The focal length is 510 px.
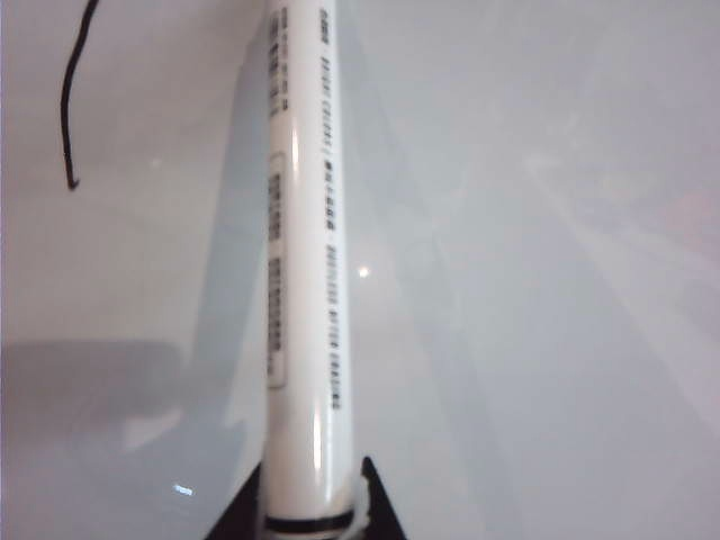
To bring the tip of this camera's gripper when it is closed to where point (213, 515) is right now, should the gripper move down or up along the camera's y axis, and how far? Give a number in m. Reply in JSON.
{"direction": "down", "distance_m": 0.075}

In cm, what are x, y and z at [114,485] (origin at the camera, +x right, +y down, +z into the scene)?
(-11.2, 9.6, 22.8)

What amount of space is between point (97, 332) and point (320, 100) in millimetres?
130

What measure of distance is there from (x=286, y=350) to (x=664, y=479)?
7.63 inches

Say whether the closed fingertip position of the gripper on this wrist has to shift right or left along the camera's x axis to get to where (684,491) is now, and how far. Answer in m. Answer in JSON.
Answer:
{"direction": "right", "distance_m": 0.140}

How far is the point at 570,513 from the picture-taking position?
8.49 inches

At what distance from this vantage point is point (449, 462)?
0.209 meters

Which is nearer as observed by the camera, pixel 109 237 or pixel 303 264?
pixel 303 264

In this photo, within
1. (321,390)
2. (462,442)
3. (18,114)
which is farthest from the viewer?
(462,442)

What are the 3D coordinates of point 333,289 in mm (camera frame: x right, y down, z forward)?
(-6, 4, 98)

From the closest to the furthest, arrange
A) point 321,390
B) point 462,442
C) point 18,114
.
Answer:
point 321,390 → point 18,114 → point 462,442

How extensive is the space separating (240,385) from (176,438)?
0.134 ft

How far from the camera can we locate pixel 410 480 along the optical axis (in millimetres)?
213

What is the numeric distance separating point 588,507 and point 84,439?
0.212 metres

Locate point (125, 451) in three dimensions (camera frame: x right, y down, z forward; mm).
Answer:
(-101, 77, 216)

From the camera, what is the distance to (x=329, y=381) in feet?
0.299

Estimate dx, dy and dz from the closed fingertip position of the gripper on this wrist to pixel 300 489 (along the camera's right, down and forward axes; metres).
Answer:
(-0.002, -0.002, -0.013)

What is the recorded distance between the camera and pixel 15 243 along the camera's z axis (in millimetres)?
168

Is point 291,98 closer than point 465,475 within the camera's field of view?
Yes

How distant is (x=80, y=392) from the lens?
0.200 metres

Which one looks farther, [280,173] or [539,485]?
[539,485]

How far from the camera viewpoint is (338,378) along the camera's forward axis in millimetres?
93

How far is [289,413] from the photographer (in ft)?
0.287

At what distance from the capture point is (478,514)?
0.220 m

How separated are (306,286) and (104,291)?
0.370 feet

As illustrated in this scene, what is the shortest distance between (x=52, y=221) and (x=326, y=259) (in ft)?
0.373

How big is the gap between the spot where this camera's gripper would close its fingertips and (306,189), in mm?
53
